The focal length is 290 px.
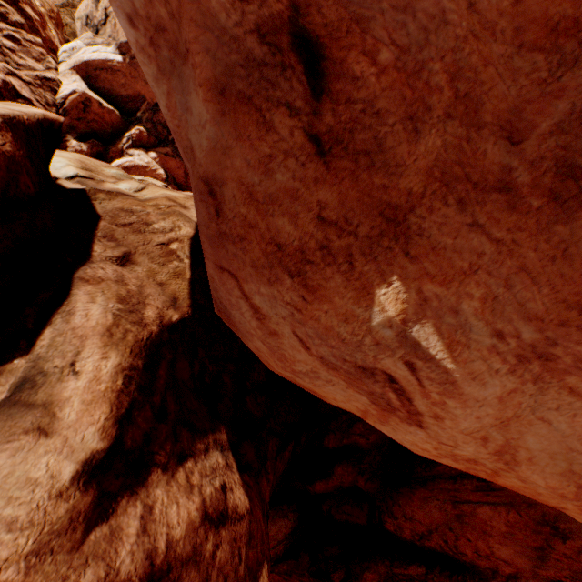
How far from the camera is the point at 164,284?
6.42 m

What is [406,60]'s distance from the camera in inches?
99.9

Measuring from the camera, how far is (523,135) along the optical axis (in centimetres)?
266

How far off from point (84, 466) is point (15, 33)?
26651 mm

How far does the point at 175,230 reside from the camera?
24.0 feet

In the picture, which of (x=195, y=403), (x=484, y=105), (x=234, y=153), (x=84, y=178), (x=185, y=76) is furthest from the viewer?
(x=84, y=178)

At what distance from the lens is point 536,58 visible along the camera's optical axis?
8.25 ft

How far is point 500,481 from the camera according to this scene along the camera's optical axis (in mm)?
3916

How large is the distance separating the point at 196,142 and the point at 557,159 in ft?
13.9

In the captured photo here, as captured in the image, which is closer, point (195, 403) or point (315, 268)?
point (315, 268)

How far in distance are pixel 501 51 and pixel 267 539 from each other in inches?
427

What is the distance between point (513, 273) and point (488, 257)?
275mm

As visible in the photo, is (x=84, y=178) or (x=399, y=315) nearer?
(x=399, y=315)

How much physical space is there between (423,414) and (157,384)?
440cm

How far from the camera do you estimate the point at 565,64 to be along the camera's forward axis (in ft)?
8.16

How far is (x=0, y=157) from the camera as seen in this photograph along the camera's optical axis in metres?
4.46

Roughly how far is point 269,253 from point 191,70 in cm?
252

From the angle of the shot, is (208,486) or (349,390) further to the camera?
(208,486)

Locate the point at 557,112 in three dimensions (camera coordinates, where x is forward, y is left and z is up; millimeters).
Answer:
(2559, -2347, 1571)

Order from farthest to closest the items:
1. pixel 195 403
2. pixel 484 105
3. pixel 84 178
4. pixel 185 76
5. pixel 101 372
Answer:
pixel 84 178 → pixel 195 403 → pixel 101 372 → pixel 185 76 → pixel 484 105

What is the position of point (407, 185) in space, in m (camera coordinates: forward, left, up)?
(2.81, -1.13, 1.02)

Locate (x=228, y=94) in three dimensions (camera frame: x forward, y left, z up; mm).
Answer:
(3455, 740, 2338)

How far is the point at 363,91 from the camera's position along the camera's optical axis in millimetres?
2670
